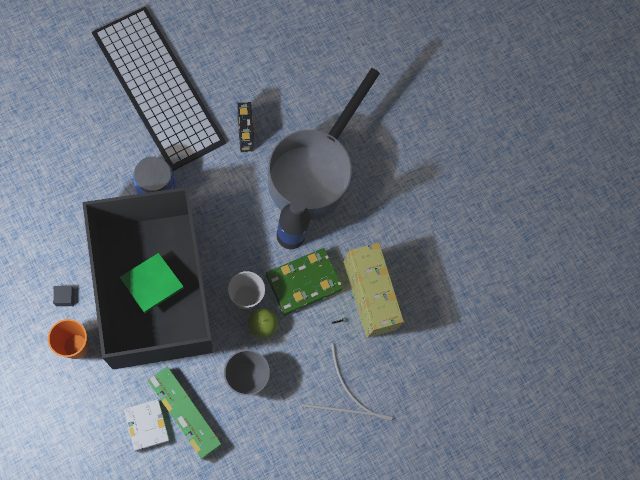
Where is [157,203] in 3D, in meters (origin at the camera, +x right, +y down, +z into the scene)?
(-0.319, -0.072, 1.927)

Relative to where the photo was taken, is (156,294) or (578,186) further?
(578,186)

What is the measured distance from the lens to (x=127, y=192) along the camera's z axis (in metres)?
2.042

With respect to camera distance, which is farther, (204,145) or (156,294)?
(204,145)

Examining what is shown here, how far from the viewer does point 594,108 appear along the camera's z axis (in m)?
2.188

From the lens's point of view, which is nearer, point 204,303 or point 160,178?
point 204,303

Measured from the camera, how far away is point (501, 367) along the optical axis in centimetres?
202.1

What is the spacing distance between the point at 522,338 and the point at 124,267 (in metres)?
0.834

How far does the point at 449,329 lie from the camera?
2031 millimetres

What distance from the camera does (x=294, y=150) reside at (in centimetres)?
209.4

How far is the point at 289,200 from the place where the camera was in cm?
206.5

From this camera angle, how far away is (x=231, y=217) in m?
2.049

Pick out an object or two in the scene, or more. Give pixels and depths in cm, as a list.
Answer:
- keyboard (158, 88): 208.8 cm

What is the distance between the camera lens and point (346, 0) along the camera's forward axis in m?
2.199

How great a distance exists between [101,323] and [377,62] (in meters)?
0.843

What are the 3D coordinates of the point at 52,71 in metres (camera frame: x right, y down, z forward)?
(-0.571, -0.360, 2.094)

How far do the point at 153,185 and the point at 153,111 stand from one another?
20.7 cm

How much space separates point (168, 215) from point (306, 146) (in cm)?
32.9
